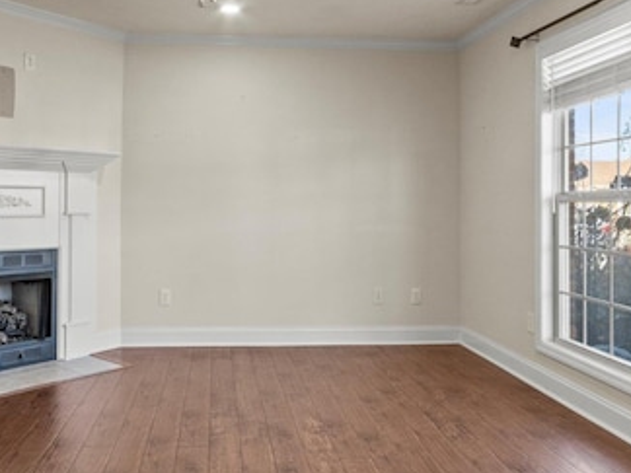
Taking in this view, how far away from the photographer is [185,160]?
4.62 meters

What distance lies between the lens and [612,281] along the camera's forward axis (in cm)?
355

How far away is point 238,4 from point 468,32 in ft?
6.56

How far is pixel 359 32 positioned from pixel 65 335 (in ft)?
11.0

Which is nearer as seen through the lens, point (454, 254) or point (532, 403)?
point (532, 403)

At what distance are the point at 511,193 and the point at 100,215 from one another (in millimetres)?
3082

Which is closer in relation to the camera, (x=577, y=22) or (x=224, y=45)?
(x=577, y=22)

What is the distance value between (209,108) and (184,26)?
707mm

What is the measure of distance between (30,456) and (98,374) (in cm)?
124

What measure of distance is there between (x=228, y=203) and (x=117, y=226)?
0.95 m

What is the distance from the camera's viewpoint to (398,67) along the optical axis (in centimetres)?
499

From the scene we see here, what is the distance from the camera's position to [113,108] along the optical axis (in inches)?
172

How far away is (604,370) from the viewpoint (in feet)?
11.4

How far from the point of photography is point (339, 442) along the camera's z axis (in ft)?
9.87

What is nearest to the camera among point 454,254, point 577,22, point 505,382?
point 577,22

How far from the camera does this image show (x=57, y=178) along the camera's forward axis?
13.1ft

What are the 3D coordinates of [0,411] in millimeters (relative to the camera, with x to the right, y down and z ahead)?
(-1795, 1000, 3078)

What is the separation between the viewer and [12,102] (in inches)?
145

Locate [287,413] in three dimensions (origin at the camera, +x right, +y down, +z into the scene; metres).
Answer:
(-0.19, 0.99, 3.36)

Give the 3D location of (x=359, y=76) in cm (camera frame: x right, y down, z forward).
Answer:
(35, -139, 493)

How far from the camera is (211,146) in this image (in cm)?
467

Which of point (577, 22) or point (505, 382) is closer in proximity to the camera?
point (577, 22)

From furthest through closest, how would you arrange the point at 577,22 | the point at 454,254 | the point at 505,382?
the point at 454,254
the point at 505,382
the point at 577,22
